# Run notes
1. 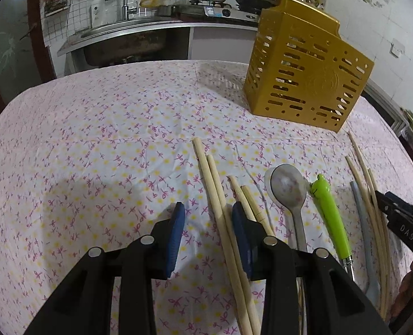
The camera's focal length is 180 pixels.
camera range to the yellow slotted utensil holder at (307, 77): 6.2 inches.
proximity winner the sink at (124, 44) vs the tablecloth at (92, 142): The tablecloth.
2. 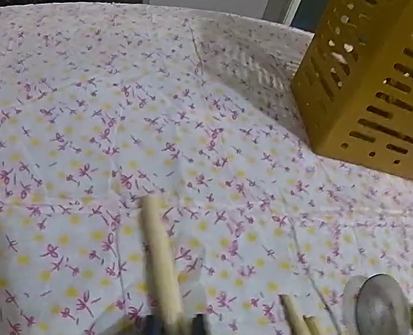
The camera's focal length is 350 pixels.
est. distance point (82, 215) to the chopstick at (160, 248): 1.4 inches.
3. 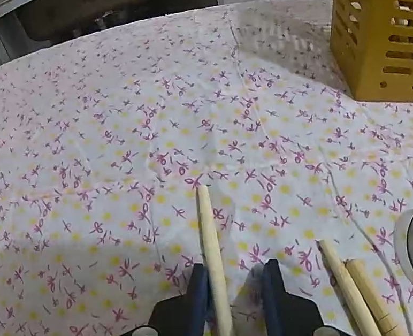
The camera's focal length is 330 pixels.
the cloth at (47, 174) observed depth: 6.8 inches.
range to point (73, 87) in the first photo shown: 8.4 inches.
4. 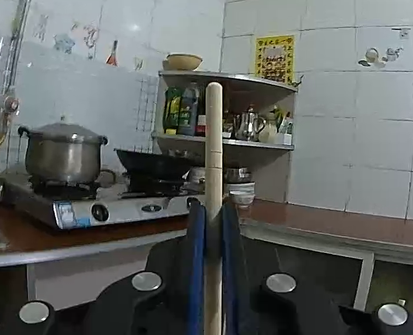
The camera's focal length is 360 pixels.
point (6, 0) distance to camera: 43.3 inches.
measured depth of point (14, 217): 38.2 inches.
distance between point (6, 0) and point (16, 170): 25.4 inches.
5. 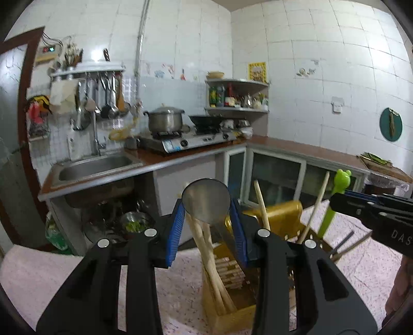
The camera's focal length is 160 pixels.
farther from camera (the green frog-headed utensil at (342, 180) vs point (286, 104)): Point (286, 104).
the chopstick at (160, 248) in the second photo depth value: 5.4 inches.
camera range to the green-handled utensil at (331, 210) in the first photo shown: 4.8 inches.
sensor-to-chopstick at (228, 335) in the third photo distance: 4.1 inches.
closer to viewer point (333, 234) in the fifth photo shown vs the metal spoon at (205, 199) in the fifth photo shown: The metal spoon at (205, 199) in the fifth photo shown.
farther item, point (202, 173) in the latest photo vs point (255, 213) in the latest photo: Point (202, 173) in the latest photo.
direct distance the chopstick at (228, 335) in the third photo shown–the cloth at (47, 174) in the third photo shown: 5.2 inches.
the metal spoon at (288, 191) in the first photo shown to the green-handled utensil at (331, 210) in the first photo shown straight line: 1.8 inches.
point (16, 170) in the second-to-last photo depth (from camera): 48.5 inches.
